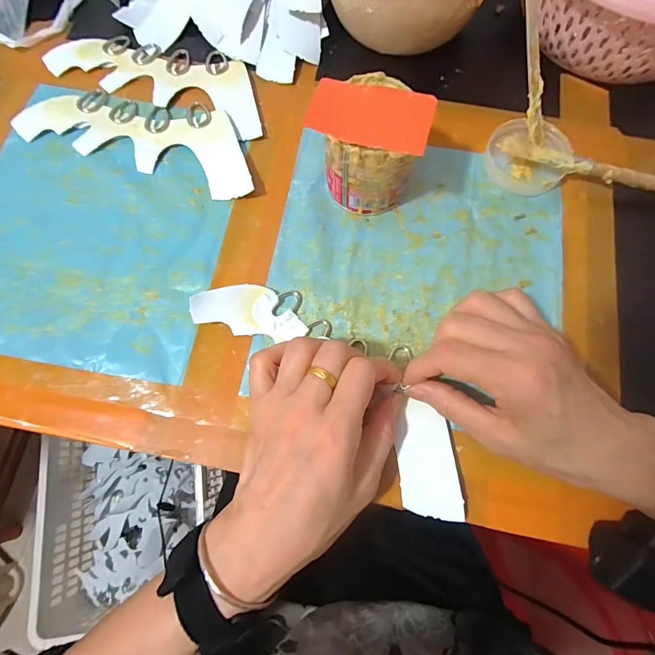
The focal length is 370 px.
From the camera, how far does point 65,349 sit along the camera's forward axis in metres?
0.278

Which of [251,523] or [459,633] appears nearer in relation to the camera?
[251,523]

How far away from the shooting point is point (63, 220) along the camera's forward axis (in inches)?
12.17

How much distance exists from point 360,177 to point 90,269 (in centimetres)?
22.3

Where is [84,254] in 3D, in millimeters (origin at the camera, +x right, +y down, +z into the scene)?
(-197, -59, 302)

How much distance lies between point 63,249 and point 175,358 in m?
0.136

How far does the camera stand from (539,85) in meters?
0.293

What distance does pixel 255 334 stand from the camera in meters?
0.275

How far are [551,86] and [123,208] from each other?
39.7 centimetres

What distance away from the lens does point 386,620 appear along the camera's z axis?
0.311 meters

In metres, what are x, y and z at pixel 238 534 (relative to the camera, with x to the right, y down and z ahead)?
(-0.050, 0.117, 0.212)

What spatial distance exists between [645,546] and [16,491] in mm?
1123

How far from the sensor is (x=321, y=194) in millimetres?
310

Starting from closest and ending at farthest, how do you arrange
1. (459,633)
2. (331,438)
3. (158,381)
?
1. (331,438)
2. (158,381)
3. (459,633)

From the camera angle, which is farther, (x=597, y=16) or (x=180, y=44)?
(x=180, y=44)

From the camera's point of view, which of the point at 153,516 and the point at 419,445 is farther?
the point at 153,516

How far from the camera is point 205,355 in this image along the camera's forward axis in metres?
0.274

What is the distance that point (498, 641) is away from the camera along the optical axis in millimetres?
319

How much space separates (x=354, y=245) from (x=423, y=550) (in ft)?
1.071

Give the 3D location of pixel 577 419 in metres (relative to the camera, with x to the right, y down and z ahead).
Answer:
(0.131, 0.048, 0.195)

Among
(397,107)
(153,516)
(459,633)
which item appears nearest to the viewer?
(397,107)

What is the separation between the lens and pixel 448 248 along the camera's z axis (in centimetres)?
29.4

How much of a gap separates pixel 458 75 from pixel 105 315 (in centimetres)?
37.4
